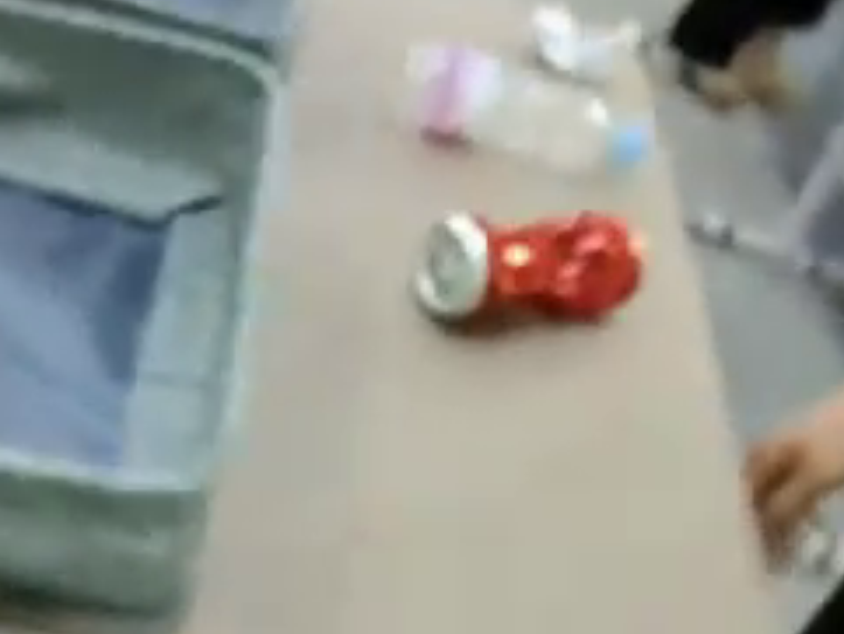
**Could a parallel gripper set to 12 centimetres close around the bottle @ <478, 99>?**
Yes.

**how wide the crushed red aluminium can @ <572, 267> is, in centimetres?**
4.9 centimetres.

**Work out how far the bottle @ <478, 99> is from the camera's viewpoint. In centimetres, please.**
77.8 centimetres.

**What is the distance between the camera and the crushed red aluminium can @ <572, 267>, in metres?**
0.677 metres.

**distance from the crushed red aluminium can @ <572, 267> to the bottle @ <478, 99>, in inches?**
6.5 inches.

